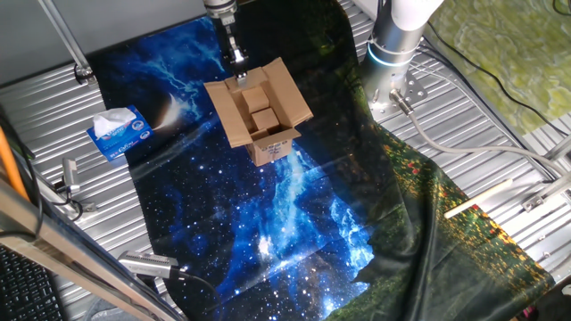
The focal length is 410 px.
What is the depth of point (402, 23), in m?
0.947
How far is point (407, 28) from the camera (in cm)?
96.1
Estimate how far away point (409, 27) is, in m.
0.956
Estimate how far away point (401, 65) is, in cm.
107.8
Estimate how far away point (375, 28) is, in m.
1.034
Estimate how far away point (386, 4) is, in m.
0.959
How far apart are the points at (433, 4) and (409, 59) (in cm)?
19.3
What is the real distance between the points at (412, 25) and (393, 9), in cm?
6.5
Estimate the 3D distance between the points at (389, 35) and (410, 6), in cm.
10.5
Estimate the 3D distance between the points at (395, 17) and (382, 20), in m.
0.056
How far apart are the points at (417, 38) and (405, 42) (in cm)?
3.1
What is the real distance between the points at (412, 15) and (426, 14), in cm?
3.3
